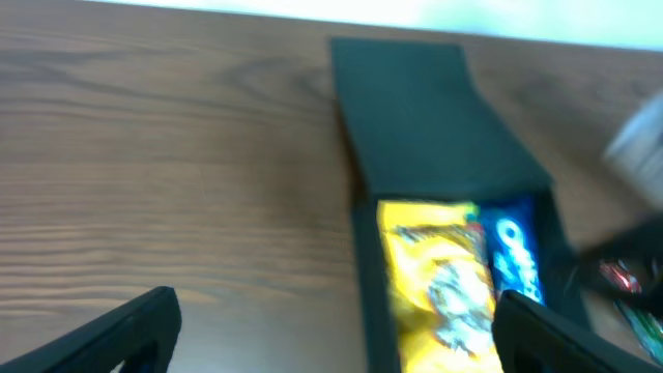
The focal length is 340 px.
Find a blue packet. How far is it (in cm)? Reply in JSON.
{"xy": [505, 217], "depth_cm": 35.8}
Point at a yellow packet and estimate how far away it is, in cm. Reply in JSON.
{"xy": [440, 290], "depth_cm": 28.4}
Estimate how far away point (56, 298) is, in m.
0.297
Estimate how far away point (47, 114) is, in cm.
34.5
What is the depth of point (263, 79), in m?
0.408
